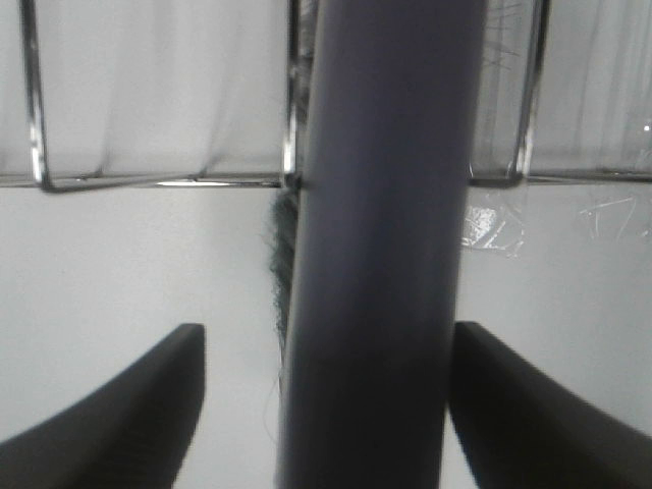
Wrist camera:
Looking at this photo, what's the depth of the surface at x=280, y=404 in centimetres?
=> 20.4 centimeters
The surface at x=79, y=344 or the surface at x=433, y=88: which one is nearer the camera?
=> The surface at x=433, y=88
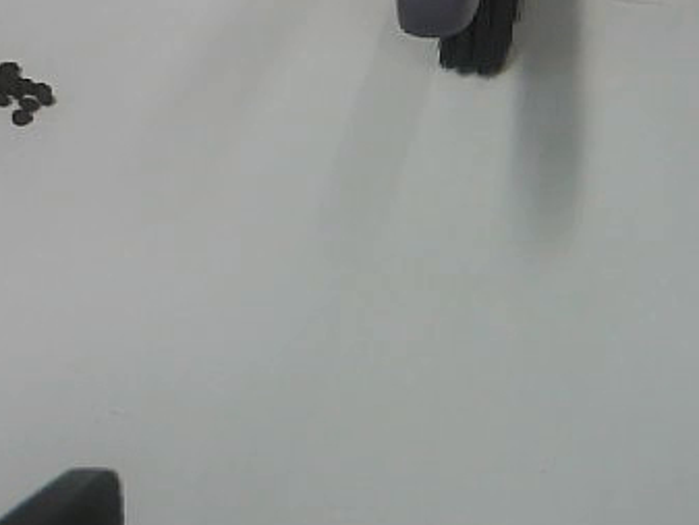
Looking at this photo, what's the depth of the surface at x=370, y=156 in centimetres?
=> 49.5 centimeters
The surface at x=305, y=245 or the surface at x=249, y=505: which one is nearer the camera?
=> The surface at x=249, y=505
